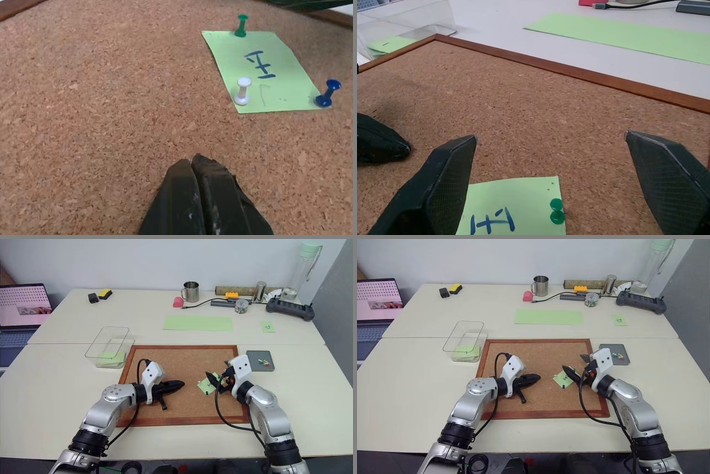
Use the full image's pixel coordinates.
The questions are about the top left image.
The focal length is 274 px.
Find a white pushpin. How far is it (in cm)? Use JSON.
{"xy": [243, 90], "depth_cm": 13.1}
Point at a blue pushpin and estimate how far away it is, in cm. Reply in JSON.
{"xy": [326, 92], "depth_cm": 13.5}
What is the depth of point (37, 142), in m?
0.112
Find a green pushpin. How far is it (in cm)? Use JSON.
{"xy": [241, 26], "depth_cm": 17.6}
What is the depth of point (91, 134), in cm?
11.6
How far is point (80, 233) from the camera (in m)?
0.089
